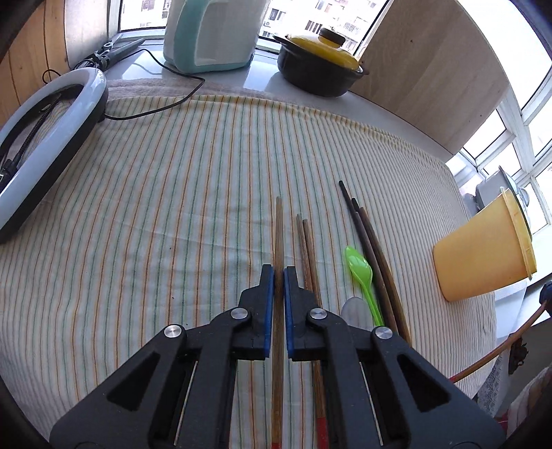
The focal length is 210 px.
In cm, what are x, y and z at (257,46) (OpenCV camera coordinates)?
(-4.6, -39.9, 37.4)

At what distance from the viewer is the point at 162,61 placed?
25.6 cm

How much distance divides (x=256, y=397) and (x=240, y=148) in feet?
0.71

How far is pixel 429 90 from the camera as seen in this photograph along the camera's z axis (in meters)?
0.38

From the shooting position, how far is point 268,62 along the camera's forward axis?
35.9cm

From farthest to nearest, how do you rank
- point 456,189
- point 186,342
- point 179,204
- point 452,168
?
point 452,168 → point 456,189 → point 179,204 → point 186,342

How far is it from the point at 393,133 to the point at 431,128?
0.893ft

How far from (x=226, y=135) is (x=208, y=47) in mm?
164

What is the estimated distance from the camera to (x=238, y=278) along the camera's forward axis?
14.5 cm

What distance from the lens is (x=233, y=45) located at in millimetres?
242

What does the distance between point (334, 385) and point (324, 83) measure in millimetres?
392

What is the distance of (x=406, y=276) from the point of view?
20.0 cm

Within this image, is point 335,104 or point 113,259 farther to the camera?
point 335,104

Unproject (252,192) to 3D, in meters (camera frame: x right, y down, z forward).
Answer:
(-0.021, -0.022, 0.183)

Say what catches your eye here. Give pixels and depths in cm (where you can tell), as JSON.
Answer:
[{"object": "clear spoon", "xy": [355, 309]}, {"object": "light brown chopstick", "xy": [278, 235], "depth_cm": 16.6}, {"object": "striped cloth", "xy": [172, 193], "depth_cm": 15.7}, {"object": "ring light", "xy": [47, 140]}, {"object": "green spoon", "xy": [361, 267], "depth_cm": 17.7}]

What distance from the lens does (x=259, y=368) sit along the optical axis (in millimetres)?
119

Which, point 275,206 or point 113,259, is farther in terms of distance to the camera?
point 275,206

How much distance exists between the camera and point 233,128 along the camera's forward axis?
215 mm
